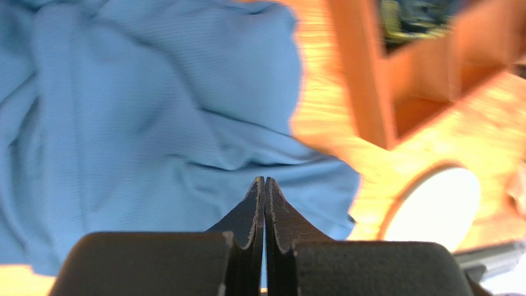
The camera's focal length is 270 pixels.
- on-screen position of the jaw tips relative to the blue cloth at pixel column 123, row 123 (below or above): Below.
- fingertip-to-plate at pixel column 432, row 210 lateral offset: Right 26 cm.
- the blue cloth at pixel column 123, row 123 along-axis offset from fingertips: 3 cm.
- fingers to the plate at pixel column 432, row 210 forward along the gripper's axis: 11 cm.
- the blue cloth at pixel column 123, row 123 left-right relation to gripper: Left.
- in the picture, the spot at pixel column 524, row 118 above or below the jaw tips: Above.
